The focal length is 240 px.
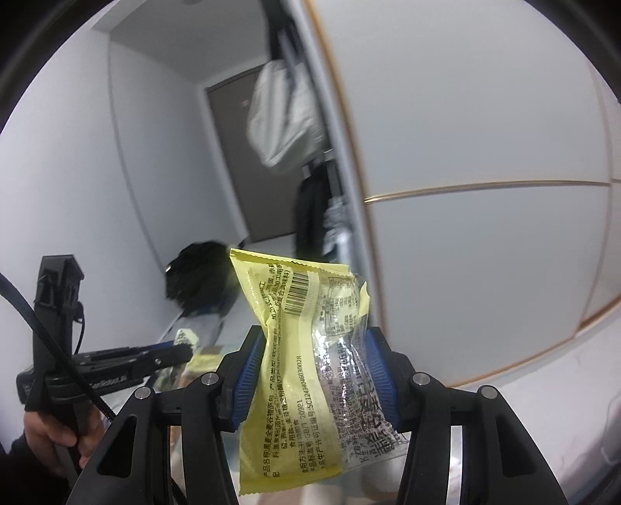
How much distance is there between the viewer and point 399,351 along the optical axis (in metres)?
0.49

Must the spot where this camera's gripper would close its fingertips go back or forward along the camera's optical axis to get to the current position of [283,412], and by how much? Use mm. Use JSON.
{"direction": "back", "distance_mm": 33}

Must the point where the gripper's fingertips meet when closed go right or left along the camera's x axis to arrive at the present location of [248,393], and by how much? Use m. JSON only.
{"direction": "left", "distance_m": 0.028}

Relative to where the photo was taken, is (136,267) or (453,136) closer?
(453,136)

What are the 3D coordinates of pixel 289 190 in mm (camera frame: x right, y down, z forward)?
(-294, -858, 2486)

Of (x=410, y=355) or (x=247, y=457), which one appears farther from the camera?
(x=410, y=355)

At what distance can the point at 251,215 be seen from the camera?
266.3cm

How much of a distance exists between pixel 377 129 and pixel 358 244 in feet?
0.62

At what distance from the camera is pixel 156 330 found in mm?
1212

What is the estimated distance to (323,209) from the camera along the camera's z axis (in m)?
0.55

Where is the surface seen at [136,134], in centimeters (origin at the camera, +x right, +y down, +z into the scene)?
(-128.1, -96.2, 113.3)

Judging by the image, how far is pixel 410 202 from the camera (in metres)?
0.34

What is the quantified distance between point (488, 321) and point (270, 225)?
2520mm

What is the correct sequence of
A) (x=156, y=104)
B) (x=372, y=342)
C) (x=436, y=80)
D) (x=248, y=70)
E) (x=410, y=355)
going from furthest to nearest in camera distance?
(x=248, y=70) > (x=156, y=104) > (x=410, y=355) > (x=436, y=80) > (x=372, y=342)

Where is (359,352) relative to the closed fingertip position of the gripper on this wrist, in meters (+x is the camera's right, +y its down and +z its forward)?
(0.022, 0.009, -0.005)

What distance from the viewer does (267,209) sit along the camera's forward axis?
2.62m

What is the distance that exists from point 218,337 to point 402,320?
1.14m

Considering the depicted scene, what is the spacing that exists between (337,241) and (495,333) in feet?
1.51

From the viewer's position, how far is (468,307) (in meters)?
0.43

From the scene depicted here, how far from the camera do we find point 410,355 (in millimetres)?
502

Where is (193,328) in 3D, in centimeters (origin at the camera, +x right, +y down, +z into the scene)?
(-68.6, 32.6, 118.4)

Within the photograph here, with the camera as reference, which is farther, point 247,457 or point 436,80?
point 436,80

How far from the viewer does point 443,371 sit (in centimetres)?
53.3

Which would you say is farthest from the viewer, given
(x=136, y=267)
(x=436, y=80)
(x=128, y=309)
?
(x=136, y=267)

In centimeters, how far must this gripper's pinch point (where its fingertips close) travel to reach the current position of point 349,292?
3.0

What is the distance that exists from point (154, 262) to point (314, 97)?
4.653 feet

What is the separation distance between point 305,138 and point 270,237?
93.24 inches
